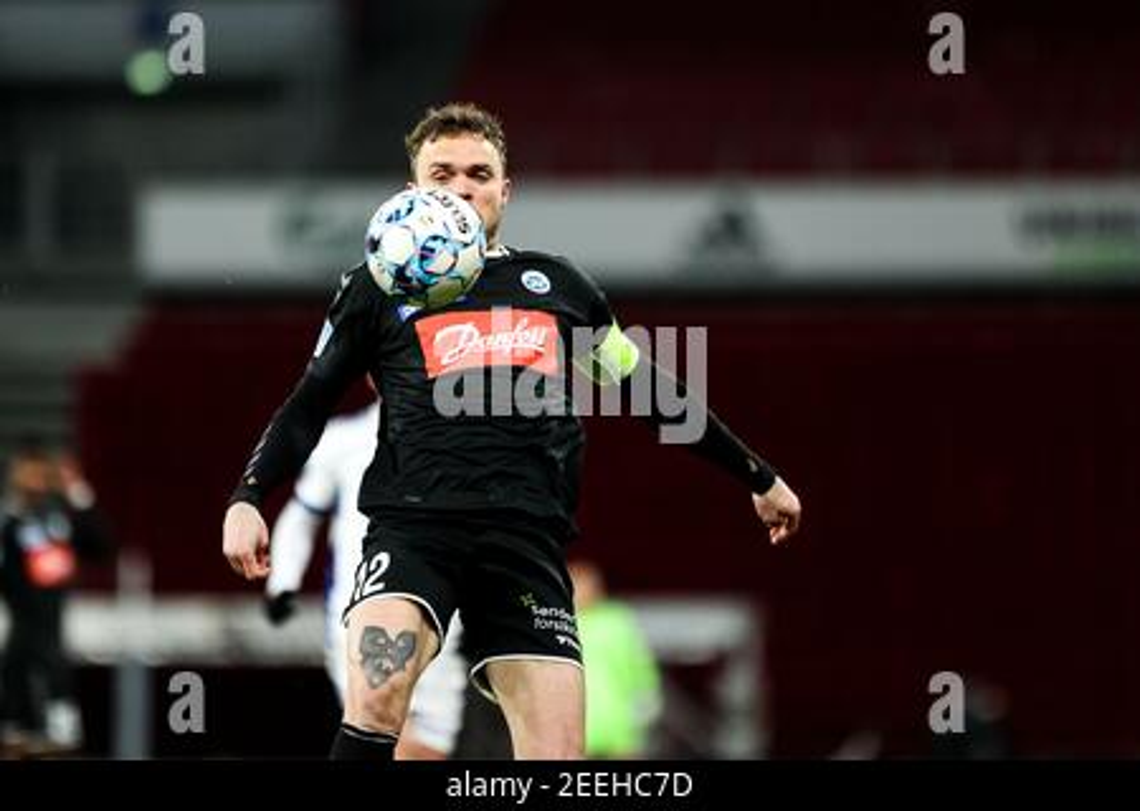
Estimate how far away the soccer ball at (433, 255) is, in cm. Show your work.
Edge pixels: (364, 247), (487, 247)
Actual size ≈ 27.7 cm
Apparent size = 487 − 364 = 123 px
Focal length ≈ 4870 px
Distance from the camera = focal length × actual size ÷ apparent size = 4870 × 27.7 ÷ 123 = 1096.7 cm
